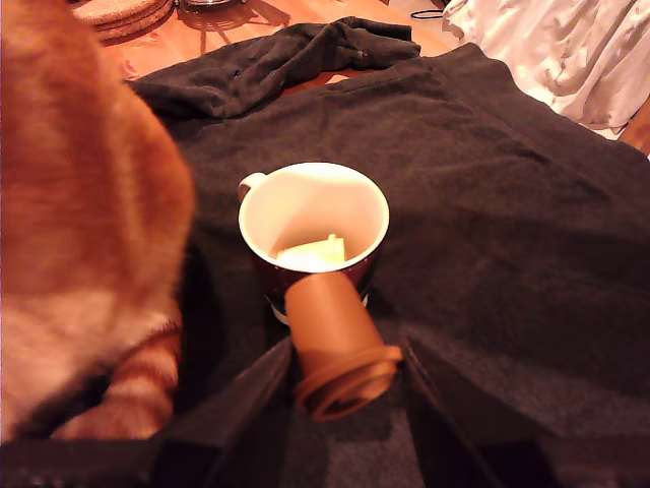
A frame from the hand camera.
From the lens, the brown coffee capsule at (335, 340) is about 11.3 cm away.
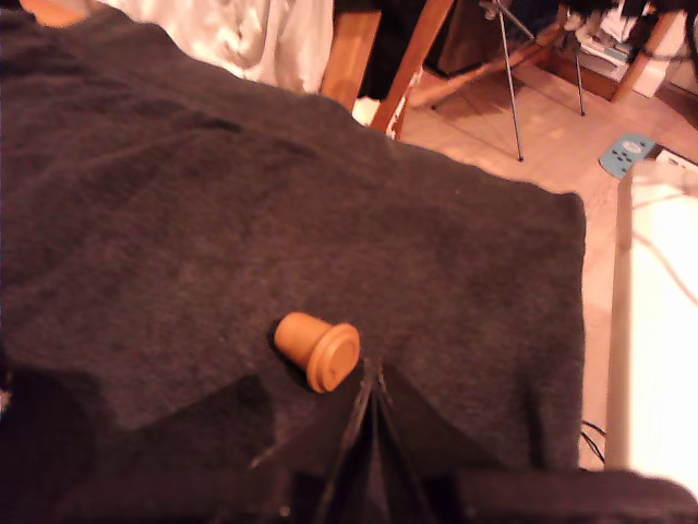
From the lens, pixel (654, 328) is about 27.5 cm away.
